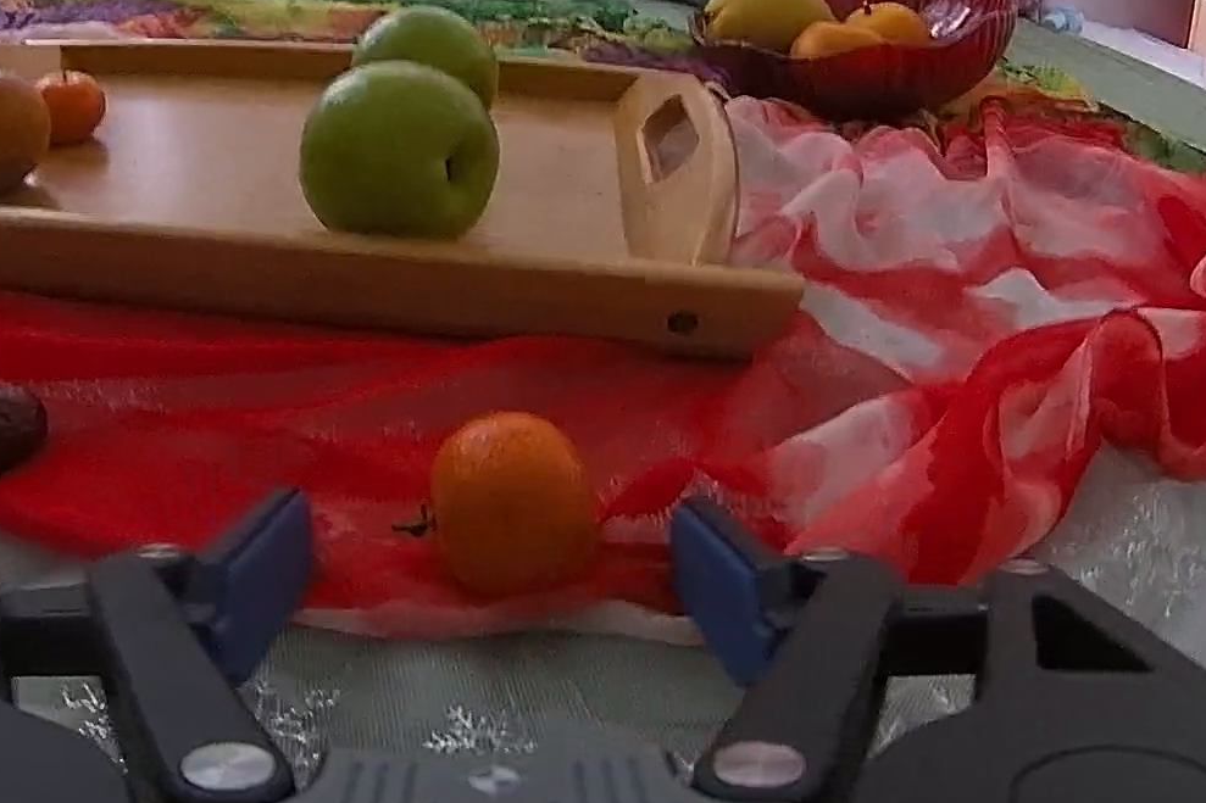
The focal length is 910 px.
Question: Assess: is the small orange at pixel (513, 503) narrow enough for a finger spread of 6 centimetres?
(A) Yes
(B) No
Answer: (A) Yes

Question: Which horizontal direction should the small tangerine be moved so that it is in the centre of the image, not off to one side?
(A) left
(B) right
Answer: (B) right

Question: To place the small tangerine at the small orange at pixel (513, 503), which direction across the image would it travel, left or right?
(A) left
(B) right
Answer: (B) right

